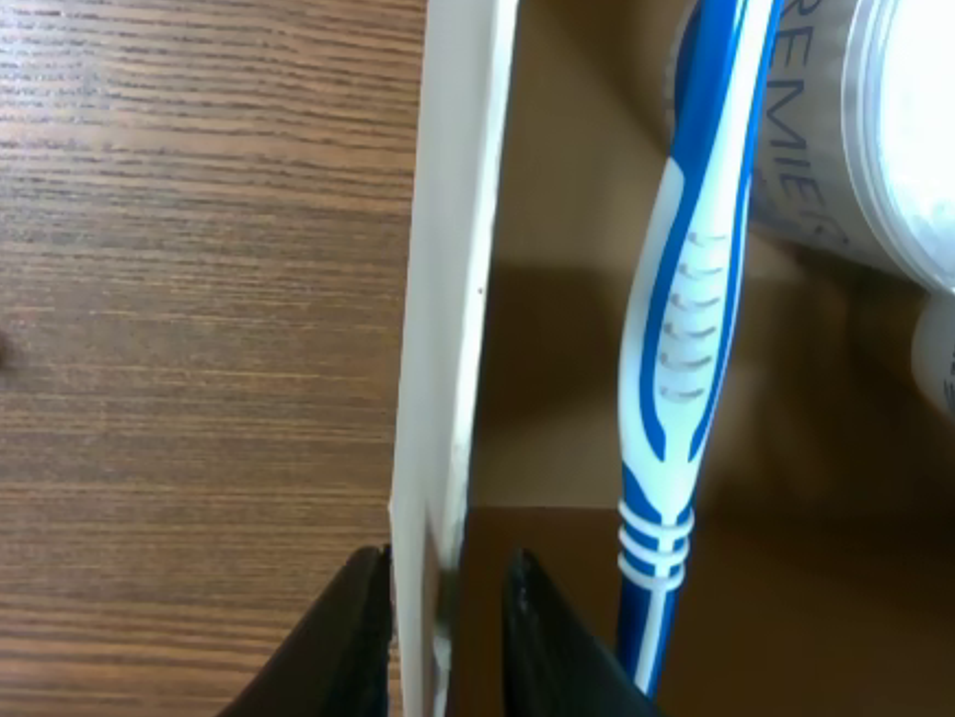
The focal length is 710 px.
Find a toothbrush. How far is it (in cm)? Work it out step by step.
Position in the image: (682, 308)
Endpoints: (631, 298), (735, 316)
Span in pixels = √((735 - 631)² + (316 - 298)²) = 106 px
Real span ≈ 1.1 cm
Depth = focal length · real span / span in pixels = 710 · 1.1 / 106 = 7.4 cm
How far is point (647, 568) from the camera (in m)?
0.08
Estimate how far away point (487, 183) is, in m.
0.08
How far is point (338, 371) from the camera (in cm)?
19.4
